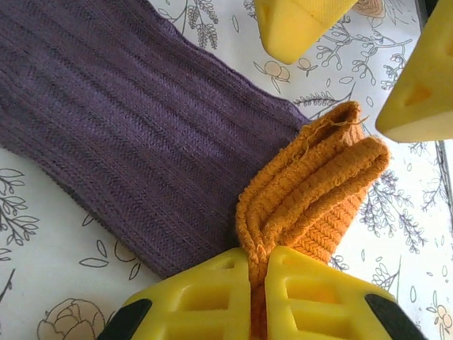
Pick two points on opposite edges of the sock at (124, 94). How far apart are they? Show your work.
Physical size ≈ 7.2 cm
Edge pixels: (54, 180), (177, 31)
Size in pixels = √((177 − 54)² + (180 − 31)²) = 193 px
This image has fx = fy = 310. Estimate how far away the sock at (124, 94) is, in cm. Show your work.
Depth = focal length × physical size / size in pixels = 310 × 7.2 / 193 = 11.6 cm
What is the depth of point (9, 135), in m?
0.095
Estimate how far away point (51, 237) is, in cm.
9.0
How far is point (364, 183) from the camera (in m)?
0.090
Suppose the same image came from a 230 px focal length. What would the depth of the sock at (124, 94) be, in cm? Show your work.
Depth = focal length × physical size / size in pixels = 230 × 7.2 / 193 = 8.6 cm
